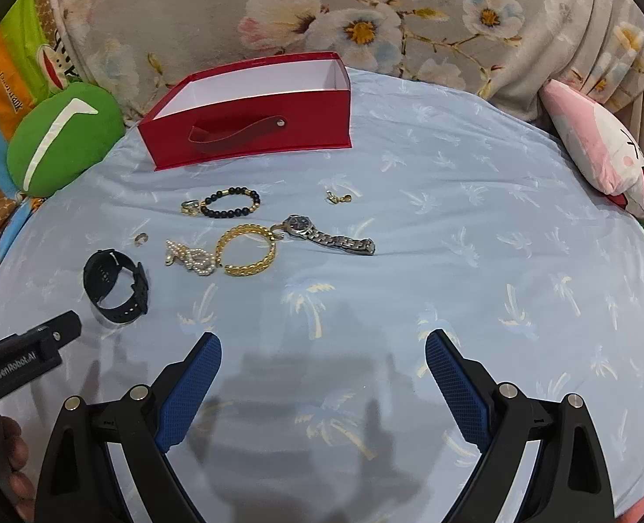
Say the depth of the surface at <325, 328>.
19.2 cm
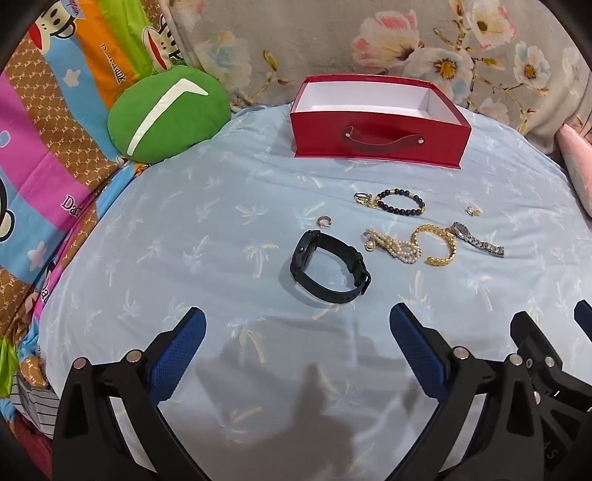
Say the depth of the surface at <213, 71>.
50.8 cm
